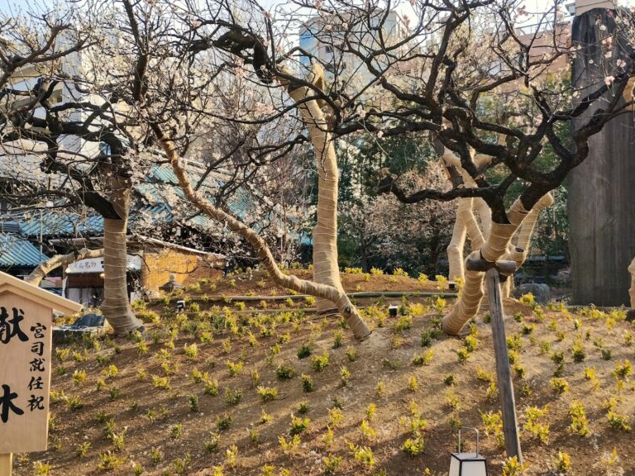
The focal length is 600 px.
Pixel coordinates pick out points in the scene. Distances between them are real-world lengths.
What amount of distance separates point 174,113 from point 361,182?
16.6 metres

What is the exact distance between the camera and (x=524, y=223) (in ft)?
33.8

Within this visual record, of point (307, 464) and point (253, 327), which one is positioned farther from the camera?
point (253, 327)

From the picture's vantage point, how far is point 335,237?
28.0ft

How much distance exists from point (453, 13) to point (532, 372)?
4.01 m

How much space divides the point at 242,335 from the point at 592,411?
4.51m

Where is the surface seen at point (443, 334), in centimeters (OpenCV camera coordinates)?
(161, 123, 767)

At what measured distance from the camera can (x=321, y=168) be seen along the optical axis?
8117 millimetres

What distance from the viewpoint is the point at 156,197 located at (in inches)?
656

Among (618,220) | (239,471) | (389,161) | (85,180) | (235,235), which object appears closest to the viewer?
(239,471)

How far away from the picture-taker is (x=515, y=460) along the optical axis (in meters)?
5.11

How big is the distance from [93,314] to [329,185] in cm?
481

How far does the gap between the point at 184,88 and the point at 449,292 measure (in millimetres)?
5804

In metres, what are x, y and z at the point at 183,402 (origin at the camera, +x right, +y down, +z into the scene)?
(-1.53, 1.87, 6.84)

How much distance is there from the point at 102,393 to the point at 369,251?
1667 centimetres

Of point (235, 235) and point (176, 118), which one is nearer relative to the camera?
point (176, 118)

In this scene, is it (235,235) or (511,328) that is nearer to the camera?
(511,328)

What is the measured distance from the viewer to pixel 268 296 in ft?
35.3

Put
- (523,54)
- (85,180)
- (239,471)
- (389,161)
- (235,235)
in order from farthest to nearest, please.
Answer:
(389,161), (235,235), (85,180), (523,54), (239,471)

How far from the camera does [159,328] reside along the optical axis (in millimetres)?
9279

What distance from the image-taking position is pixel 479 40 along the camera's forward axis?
11202mm

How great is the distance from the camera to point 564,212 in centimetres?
2262

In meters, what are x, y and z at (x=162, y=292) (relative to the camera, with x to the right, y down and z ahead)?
(-3.59, 1.26, 13.94)
